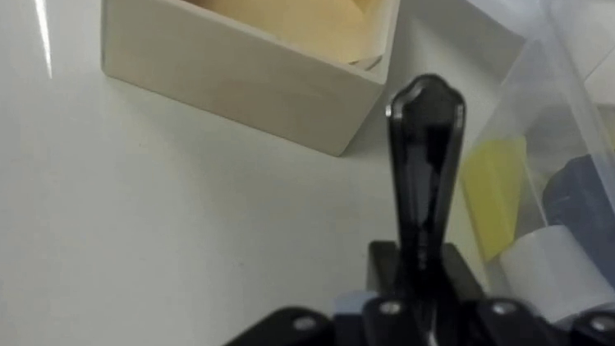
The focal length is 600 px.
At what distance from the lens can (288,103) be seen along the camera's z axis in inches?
11.86

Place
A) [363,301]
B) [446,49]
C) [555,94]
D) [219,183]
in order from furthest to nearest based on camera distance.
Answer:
[446,49] > [219,183] > [555,94] > [363,301]

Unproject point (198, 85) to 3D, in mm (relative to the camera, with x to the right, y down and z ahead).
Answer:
(-54, -43, 302)

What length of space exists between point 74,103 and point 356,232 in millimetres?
153

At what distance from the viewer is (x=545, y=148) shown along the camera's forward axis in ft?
0.942

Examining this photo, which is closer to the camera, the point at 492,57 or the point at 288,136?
the point at 288,136

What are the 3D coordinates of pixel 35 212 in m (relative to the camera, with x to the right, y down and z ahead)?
(-0.118, 0.017, 0.261)

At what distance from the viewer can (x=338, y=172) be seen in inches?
12.72

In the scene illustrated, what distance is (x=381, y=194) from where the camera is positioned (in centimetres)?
32.5

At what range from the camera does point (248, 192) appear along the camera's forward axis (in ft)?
0.982

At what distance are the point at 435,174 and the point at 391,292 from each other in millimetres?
36

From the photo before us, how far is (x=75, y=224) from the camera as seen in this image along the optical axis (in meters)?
0.264

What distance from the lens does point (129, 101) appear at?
1.000 feet

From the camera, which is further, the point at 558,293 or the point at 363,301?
the point at 558,293

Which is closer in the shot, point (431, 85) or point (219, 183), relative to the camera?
point (431, 85)

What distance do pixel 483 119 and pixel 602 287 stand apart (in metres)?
0.138

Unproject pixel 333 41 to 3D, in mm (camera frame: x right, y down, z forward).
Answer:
(16, -79, 372)

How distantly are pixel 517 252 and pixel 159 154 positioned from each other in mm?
181

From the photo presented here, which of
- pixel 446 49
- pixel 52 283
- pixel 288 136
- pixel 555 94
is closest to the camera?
pixel 52 283

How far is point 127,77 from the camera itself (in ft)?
1.004

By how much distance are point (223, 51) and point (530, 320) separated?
0.198 meters

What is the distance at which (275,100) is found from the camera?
302mm

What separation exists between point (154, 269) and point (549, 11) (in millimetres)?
204
